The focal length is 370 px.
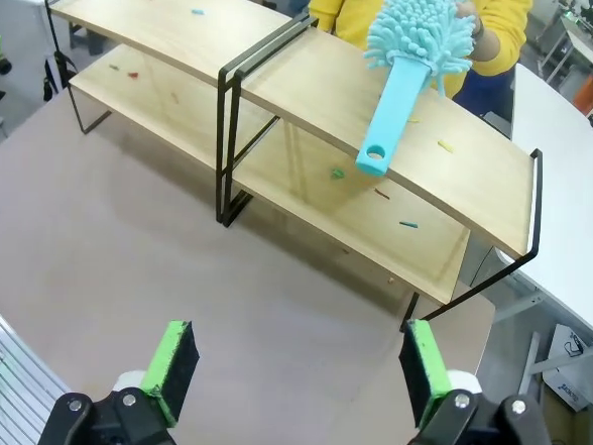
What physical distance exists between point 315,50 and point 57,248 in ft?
1.899

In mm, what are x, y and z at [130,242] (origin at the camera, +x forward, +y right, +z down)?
(635, -313, 37)

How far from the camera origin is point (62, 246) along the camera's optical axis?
0.599m

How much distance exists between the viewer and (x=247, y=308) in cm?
62.2

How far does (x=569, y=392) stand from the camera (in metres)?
1.414

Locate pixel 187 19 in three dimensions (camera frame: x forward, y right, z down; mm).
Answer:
(456, -158, -297)

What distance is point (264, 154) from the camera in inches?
23.16

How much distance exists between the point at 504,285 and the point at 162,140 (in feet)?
5.980

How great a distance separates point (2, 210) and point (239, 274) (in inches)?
21.42

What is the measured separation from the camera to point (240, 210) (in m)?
0.713

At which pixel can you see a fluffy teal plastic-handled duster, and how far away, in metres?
[404, 70], 0.299 metres

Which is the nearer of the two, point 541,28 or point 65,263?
point 65,263

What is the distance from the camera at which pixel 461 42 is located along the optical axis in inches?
12.04

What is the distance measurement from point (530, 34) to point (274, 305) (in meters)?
5.095

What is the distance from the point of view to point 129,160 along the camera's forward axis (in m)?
0.717

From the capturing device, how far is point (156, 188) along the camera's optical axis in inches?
27.54

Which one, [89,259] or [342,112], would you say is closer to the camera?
[342,112]

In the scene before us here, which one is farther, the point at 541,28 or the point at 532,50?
the point at 541,28
